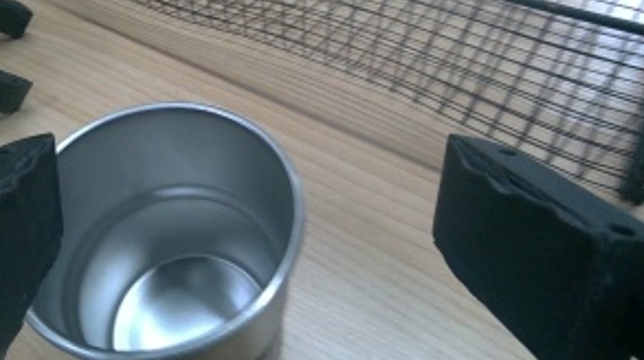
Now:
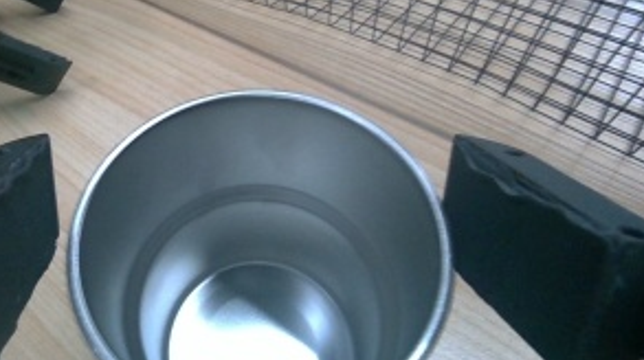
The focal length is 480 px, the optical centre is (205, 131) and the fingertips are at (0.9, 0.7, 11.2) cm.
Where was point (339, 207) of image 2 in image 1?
[244, 199]
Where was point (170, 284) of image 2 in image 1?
[108, 272]
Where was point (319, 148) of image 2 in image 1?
[223, 149]
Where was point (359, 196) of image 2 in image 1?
[254, 188]
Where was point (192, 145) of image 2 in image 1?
[118, 152]
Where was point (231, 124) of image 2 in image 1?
[151, 132]
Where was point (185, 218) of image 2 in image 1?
[120, 215]
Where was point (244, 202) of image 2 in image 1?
[172, 200]
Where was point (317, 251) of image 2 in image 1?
[234, 239]
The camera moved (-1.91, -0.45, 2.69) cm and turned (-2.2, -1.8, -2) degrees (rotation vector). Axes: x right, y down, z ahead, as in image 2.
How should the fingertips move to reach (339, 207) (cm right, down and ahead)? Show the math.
In image 1: (244, 199)
Lens distortion: small
Corrected for the turn = (244, 199) rotated by (2.2, 1.8, 2) degrees = (257, 182)
Parallax in x = 257 - 339 = -82 px
Pixels from centre = 257 - 205 = 52 px
Depth = (focal length * move right - pixels from centre * move ahead) / parallax = (480 * (-1.91) - 52 * 2.69) / (-82) = (-916.8 - 139.88) / (-82) = -1056.68 / (-82) = 12.9 cm
Right of the camera = (x - centre x) * depth / focal length = (339 - 205) * 12.9 / 480 = 3.6 cm
Down from the camera = (y - centre y) * depth / focal length = (207 - 131) * 12.9 / 480 = 2.0 cm
Offset = (right, down, depth) - fingertips = (3.6, 2.0, 12.9) - (0.9, 0.7, 11.2) = (2.7, 1.3, 1.7) cm
Between the fingers? no
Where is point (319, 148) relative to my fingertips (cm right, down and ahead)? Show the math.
In image 1: (223, 149)
Lens distortion: small
Corrected for the turn = (223, 149) rotated by (2.2, 1.8, 2) degrees = (238, 131)
Parallax in x = 238 - 319 = -81 px
Pixels from centre = 238 - 205 = 33 px
Depth = (focal length * move right - pixels from centre * move ahead) / parallax = (480 * (-1.91) - 33 * 2.69) / (-81) = (-916.8 - 88.77) / (-81) = -1005.57 / (-81) = 12.4 cm
Right of the camera = (x - centre x) * depth / focal length = (319 - 205) * 12.4 / 480 = 2.9 cm
Down from the camera = (y - centre y) * depth / focal length = (148 - 131) * 12.4 / 480 = 0.4 cm
Offset = (right, down, depth) - fingertips = (2.9, 0.4, 12.4) - (0.9, 0.7, 11.2) = (2.0, -0.3, 1.2) cm
Between the fingers? maybe
